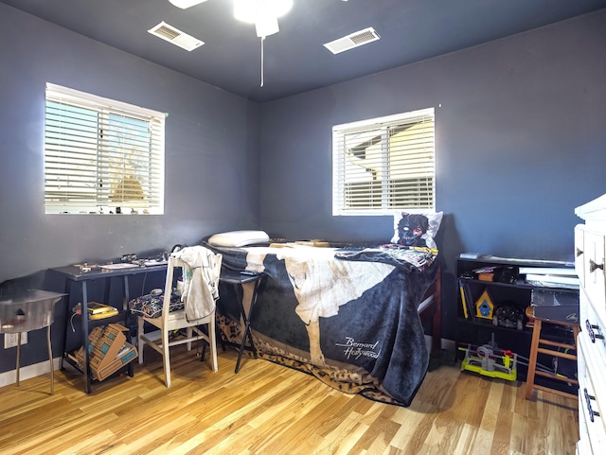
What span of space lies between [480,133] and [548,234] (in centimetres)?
96

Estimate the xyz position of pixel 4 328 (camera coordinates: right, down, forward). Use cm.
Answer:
(-177, 60, 200)

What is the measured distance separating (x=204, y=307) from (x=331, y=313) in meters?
0.93

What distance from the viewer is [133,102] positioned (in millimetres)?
3041

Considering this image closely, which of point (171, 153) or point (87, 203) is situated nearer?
point (87, 203)

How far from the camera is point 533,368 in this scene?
2.13 metres

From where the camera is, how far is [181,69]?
330 centimetres

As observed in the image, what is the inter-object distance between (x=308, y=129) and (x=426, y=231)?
182 cm

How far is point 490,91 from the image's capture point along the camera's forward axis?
2.79m

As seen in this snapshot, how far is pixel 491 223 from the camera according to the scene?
2791mm

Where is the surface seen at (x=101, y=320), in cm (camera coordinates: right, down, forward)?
(-170, 78, 285)

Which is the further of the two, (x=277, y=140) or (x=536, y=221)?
(x=277, y=140)

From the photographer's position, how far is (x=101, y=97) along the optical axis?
9.25 ft

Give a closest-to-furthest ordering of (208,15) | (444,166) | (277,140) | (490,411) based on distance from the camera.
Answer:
1. (490,411)
2. (208,15)
3. (444,166)
4. (277,140)

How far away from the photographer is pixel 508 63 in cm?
271

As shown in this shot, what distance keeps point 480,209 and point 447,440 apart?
182 cm

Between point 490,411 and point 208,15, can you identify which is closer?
point 490,411

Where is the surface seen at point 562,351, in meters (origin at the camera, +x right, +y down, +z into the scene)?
(1.80, 0.86, 2.34)

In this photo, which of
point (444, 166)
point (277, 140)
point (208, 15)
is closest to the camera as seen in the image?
point (208, 15)

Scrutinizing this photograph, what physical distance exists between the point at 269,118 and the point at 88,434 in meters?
3.51

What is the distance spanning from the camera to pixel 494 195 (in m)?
2.78

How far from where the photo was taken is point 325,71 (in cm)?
334

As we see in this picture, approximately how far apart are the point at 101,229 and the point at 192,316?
117 centimetres
